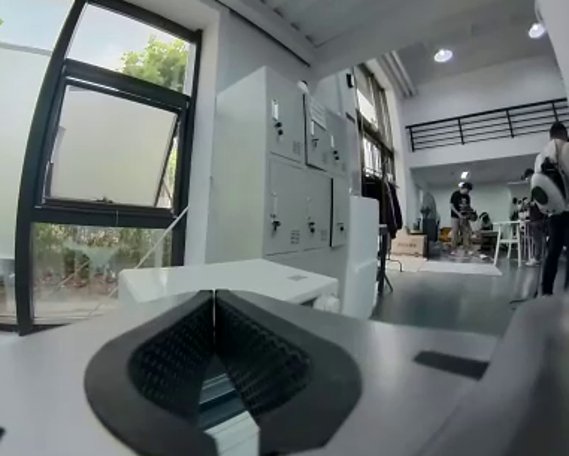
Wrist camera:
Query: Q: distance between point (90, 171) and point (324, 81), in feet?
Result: About 8.5 feet.
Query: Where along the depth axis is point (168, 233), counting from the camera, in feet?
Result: About 4.4 feet.
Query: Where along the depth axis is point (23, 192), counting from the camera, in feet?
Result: About 1.9 feet.
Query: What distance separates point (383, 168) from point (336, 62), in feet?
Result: About 11.5 feet.
